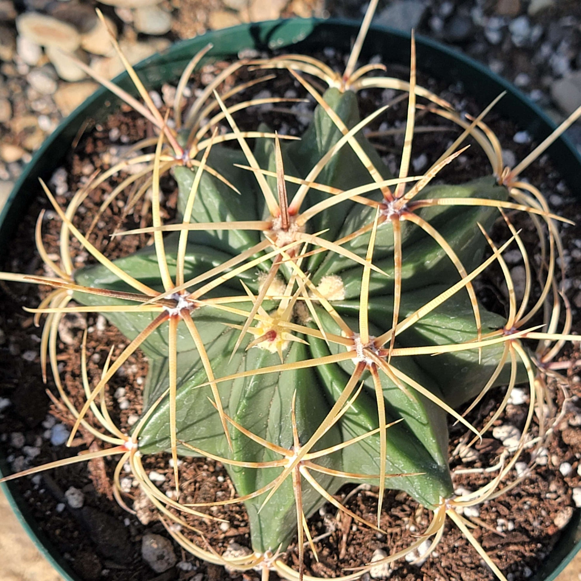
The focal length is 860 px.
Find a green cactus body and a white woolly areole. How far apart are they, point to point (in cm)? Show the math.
Green cactus body: pixel (329, 378), depth ≈ 17.0 cm
White woolly areole: pixel (283, 234), depth ≈ 15.8 cm
Difference in the image plane ≈ 2.9 cm
Depth difference = 17.0 - 15.8 = 1.2 cm
Straight-line distance = √(difference in the image plane² + depth difference²) = √(2.9² + 1.2²) = 3.1 cm
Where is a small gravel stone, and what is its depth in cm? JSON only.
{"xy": [47, 31], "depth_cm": 27.0}
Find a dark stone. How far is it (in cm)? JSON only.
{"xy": [107, 535], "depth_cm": 20.6}
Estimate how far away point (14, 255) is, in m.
0.23
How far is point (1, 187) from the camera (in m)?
0.26
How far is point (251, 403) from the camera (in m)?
0.17
